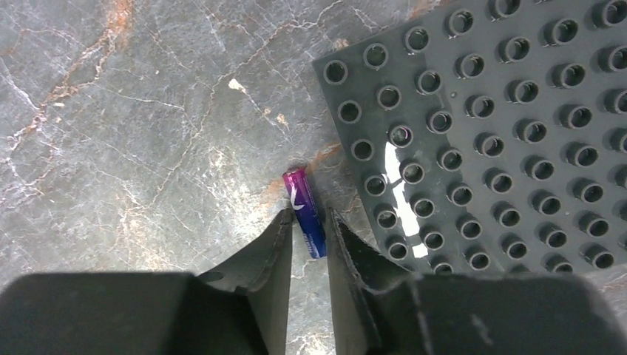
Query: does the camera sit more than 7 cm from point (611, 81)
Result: yep
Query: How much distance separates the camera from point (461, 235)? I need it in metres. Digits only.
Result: 0.143
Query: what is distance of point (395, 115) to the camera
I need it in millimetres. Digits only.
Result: 131
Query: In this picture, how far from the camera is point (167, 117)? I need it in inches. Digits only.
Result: 5.8
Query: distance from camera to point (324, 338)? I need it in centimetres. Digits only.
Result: 17.4
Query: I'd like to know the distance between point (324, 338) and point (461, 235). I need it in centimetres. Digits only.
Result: 9.2
